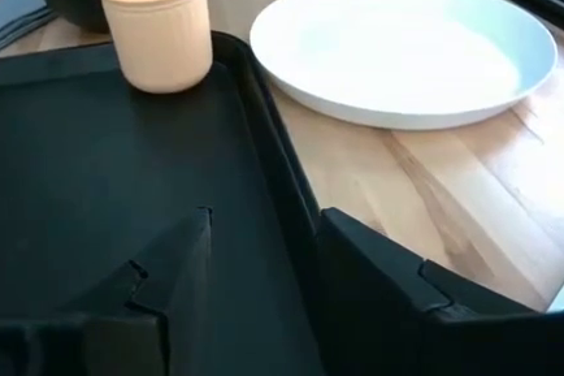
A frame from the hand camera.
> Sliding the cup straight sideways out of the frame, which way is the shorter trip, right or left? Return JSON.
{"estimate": "left"}
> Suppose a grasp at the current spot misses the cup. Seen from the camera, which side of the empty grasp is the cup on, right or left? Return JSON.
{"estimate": "left"}
